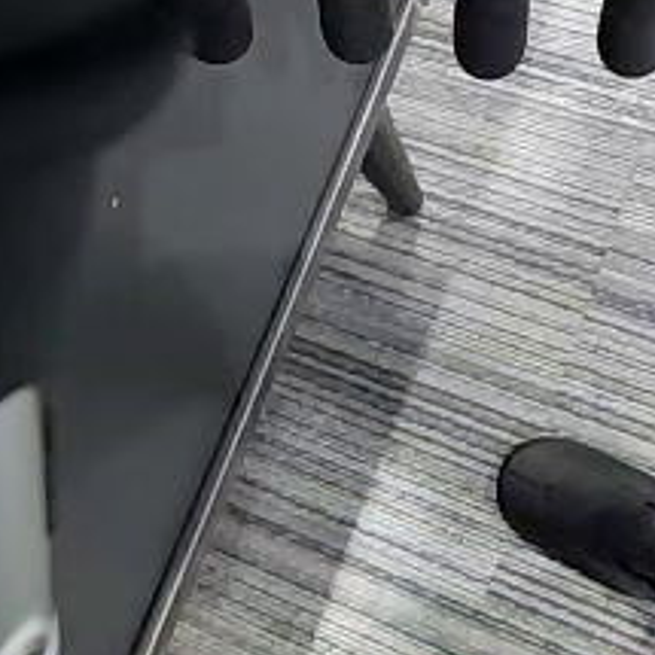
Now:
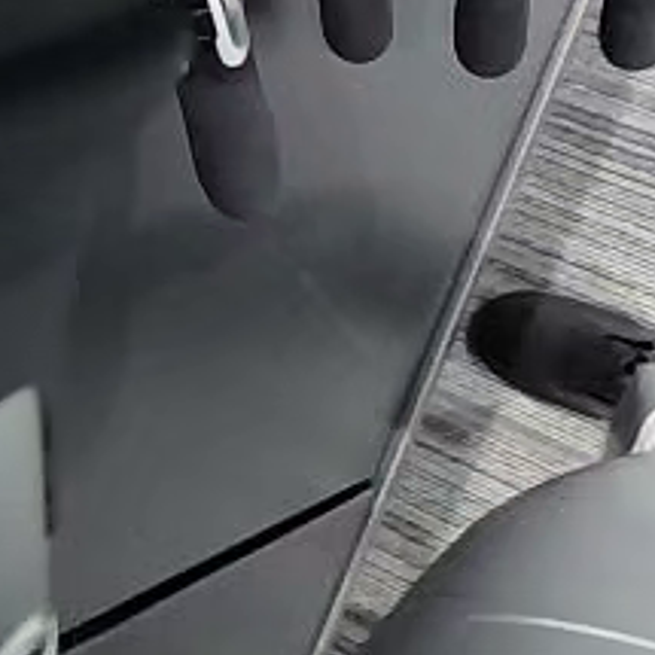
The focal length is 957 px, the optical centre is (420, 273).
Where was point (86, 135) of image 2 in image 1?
on the gripper
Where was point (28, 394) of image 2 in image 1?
on the gripper
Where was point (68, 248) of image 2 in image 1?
on the gripper
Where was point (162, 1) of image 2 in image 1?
on the gripper
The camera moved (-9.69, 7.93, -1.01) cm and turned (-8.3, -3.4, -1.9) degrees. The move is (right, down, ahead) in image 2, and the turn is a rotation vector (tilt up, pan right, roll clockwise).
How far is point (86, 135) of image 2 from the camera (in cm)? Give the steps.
Match in image 1: it moves with the camera, so can't triangulate
Depth by eye ≈ 6.4 cm
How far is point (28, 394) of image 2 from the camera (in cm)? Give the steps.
Match in image 1: it moves with the camera, so can't triangulate
Depth by eye ≈ 6.9 cm
